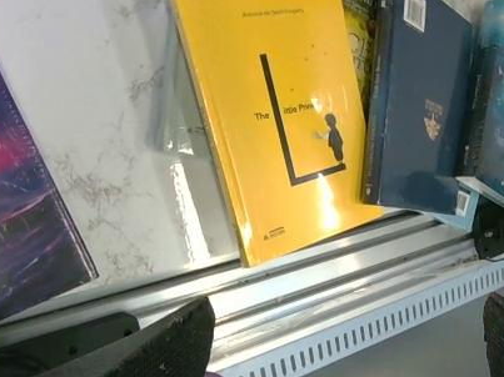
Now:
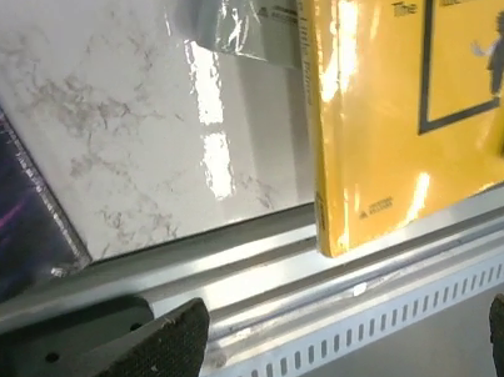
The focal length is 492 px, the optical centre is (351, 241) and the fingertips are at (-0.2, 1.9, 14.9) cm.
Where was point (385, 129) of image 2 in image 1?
[268, 183]
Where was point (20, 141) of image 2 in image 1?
[62, 202]
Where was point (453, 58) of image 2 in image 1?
[302, 140]
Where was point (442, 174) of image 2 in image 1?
[316, 212]
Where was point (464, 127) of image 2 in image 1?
[324, 182]
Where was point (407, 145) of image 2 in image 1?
[285, 192]
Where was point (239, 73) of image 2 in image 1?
[182, 167]
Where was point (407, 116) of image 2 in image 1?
[281, 175]
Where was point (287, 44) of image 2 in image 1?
[205, 146]
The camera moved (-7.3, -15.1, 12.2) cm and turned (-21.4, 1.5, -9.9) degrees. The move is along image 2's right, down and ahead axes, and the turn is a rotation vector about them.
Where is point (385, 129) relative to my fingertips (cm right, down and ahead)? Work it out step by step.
Match in image 1: (268, 183)
Lens distortion: small
Without the rotation = (268, 183) rotated by (21.4, -1.5, 9.9) degrees = (273, -39)
Disparity in y = -39 - 129 = -168 px
Pixels from centre = -39 - 241 = -280 px
Depth = (focal length × move down - pixels from centre × move ahead) / disparity = (492 × (-15.1) - (-280) × 12.2) / (-168) = (-7429.2 - (-3416)) / (-168) = -4013.2 / (-168) = 23.9 cm
Right of the camera = (x - centre x) × depth / focal length = (385 - 351) × 23.9 / 492 = 1.7 cm
Down from the camera = (y - centre y) × depth / focal length = (129 - 241) × 23.9 / 492 = -5.4 cm
From the fingertips = (right, down, depth) - fingertips = (1.7, -5.4, 23.9) - (-0.2, 1.9, 14.9) = (1.9, -7.3, 9.0) cm
Between the fingers? no
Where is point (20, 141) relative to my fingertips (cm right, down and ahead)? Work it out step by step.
Match in image 1: (62, 202)
Lens distortion: small
Without the rotation = (62, 202) rotated by (21.4, -1.5, 9.9) degrees = (35, -61)
Disparity in y = -61 - 141 = -202 px
Pixels from centre = -61 - 241 = -302 px
Depth = (focal length × move down - pixels from centre × move ahead) / disparity = (492 × (-15.1) - (-302) × 12.2) / (-202) = (-7429.2 - (-3684.4)) / (-202) = -3744.8 / (-202) = 18.5 cm
Right of the camera ≈ -12.6 cm
Down from the camera ≈ -3.8 cm
From the fingertips = (right, down, depth) - fingertips = (-12.6, -3.8, 18.5) - (-0.2, 1.9, 14.9) = (-12.4, -5.7, 3.6) cm
Between the fingers? no
